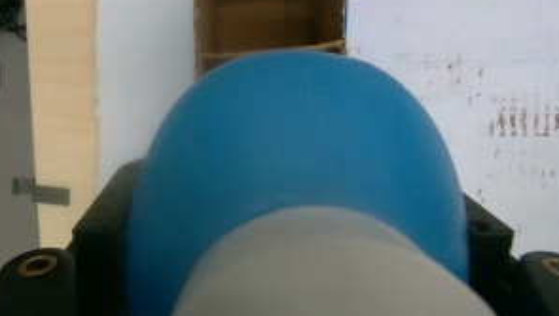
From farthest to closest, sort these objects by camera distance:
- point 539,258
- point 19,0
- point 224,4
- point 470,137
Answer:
point 19,0 → point 470,137 → point 224,4 → point 539,258

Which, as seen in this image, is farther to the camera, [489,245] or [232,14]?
[232,14]

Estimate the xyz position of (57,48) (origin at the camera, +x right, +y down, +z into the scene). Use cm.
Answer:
(-25.2, -12.5, 44.1)

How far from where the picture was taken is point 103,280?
0.277 ft

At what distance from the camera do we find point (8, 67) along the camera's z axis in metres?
1.121

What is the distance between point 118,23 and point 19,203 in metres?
1.021

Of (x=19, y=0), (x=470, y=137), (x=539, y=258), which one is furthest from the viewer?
(x=19, y=0)

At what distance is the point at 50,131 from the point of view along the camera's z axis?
0.455 m

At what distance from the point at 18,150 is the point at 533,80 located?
1.268 meters

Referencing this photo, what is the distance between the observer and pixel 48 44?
1.443 ft

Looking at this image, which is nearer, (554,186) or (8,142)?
(554,186)

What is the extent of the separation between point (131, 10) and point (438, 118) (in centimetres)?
35.3

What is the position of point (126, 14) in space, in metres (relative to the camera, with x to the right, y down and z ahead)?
(-0.167, -0.157, 0.430)

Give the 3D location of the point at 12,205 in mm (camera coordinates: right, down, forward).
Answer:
(-828, 147, 1184)

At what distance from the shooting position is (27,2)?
43.4 centimetres

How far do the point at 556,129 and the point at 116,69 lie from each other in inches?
18.99

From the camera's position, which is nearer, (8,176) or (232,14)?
(232,14)

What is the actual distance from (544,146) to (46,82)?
559 mm

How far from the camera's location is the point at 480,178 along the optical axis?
479 mm

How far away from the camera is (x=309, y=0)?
42.6cm

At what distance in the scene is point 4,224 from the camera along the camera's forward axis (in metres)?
1.192

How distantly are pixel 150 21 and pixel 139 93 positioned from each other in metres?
0.079

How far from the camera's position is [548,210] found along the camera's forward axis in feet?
1.586
